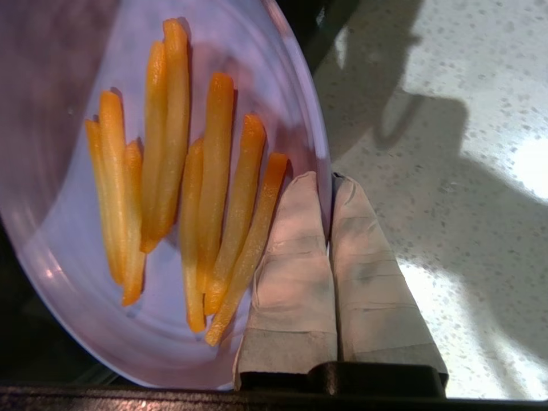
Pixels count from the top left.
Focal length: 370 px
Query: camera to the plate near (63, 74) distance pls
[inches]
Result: ~7.3 in
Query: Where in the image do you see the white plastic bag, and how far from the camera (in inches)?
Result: I can't find the white plastic bag in this picture.
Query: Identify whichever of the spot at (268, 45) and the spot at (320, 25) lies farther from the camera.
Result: the spot at (320, 25)
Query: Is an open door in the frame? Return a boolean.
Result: false
